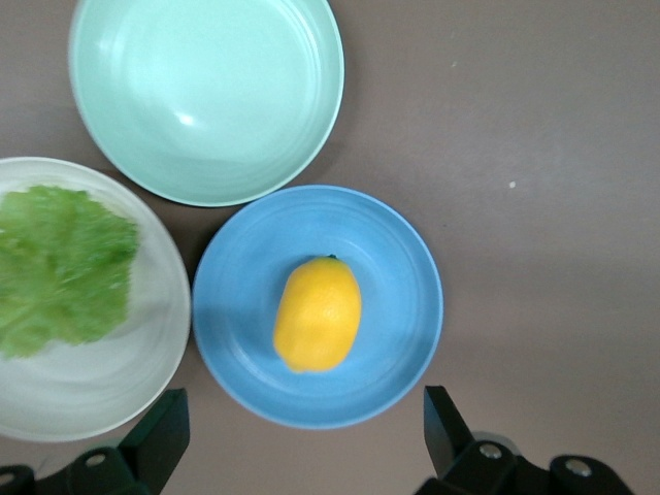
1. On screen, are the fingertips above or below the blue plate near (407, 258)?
below
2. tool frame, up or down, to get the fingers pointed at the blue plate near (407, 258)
up
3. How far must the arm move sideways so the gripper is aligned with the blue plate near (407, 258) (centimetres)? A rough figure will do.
7 cm to the right
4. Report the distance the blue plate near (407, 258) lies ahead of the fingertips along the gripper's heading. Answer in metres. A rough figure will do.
0.16 m
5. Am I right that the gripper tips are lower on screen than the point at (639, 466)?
no
